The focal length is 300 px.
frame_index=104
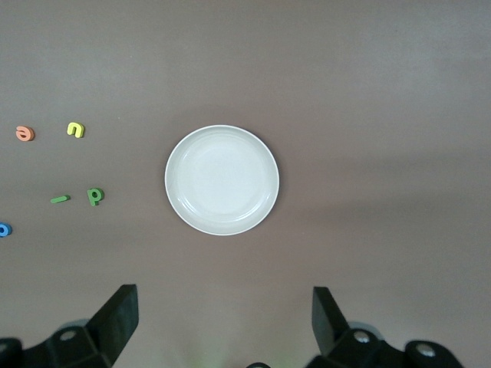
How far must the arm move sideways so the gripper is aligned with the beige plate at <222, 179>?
1.2 in to the left
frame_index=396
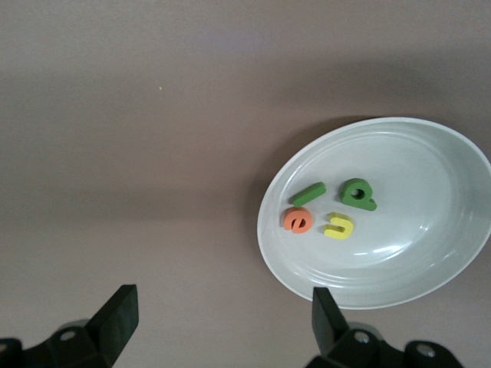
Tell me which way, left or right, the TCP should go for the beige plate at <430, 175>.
right
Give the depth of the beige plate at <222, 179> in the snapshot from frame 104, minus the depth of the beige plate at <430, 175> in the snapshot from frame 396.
11.2 in
